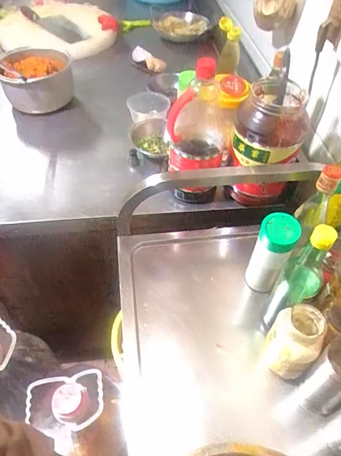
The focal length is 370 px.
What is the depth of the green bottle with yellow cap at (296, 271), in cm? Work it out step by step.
Opposite edges: (326, 224), (265, 331)
Actual size: about 19.1 cm
Size in pixels = sqrt((326 - 265)^2 + (331 - 224)^2) = 123 px
Depth = focal length * actual size / size in pixels = 370 * 19.1 / 123 = 57.5 cm
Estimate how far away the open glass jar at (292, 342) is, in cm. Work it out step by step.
Opposite edges: (295, 305), (295, 379)
Actual size: about 11.4 cm
Size in pixels = 379 - 305 = 74 px
Depth = focal length * actual size / size in pixels = 370 * 11.4 / 74 = 57.0 cm
